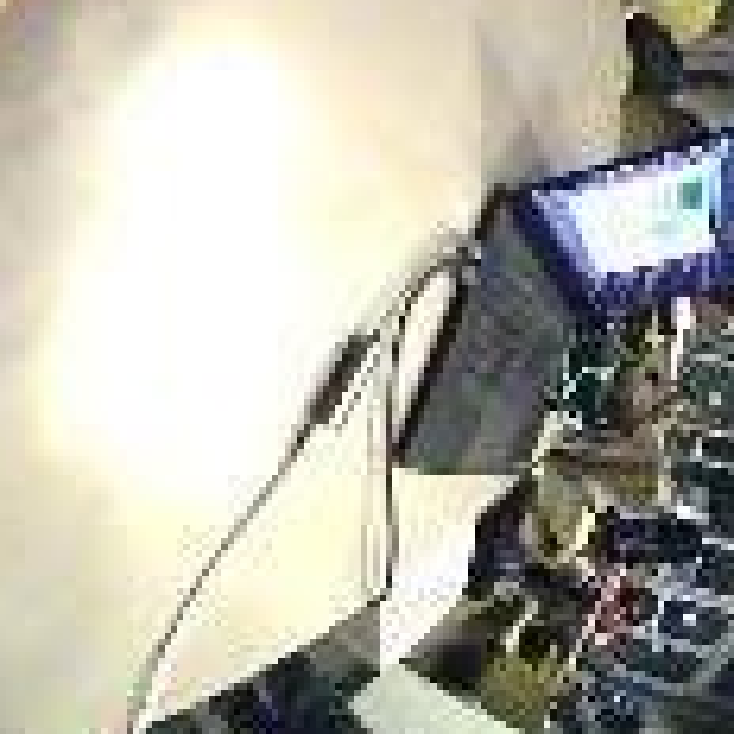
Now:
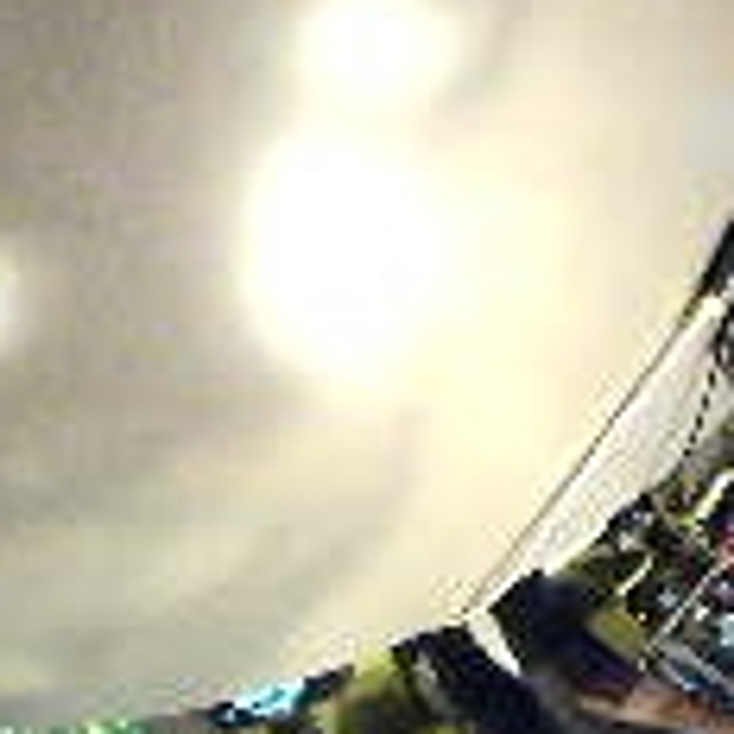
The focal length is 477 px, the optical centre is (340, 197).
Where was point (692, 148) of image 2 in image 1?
[209, 293]
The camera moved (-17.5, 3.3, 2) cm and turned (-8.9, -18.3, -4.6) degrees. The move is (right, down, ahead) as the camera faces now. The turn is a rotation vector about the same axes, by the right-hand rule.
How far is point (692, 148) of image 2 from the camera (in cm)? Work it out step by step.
In image 1: (209, 293)
Lens distortion: too large to triangulate
Estimated depth ≈ 21.3 cm
